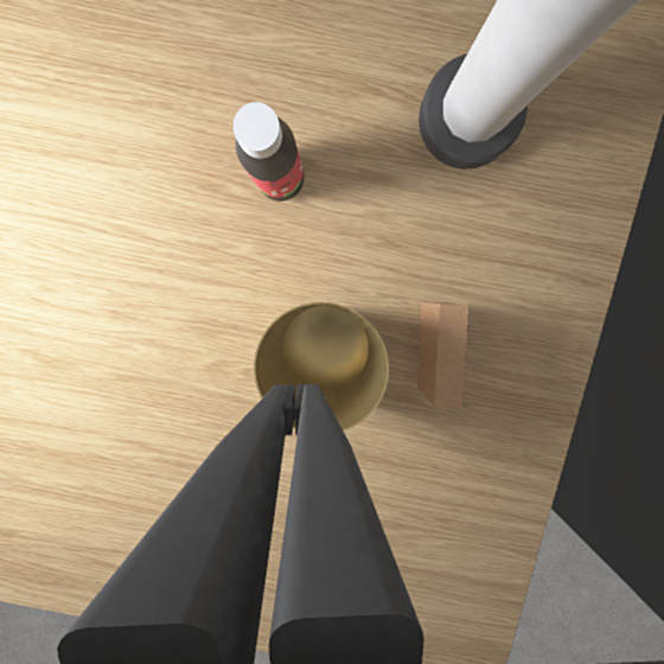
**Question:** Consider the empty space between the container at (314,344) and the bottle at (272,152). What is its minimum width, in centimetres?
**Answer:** 10

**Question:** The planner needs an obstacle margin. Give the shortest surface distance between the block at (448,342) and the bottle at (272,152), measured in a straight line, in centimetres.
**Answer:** 16

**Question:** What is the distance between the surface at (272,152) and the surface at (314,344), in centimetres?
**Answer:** 17

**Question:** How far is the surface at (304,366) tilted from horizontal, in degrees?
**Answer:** 0

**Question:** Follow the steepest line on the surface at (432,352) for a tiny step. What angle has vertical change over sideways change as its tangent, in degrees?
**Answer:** 89

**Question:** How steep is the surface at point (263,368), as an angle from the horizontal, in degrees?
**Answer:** 87

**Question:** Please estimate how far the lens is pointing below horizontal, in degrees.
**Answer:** 84

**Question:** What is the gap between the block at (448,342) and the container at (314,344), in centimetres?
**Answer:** 5

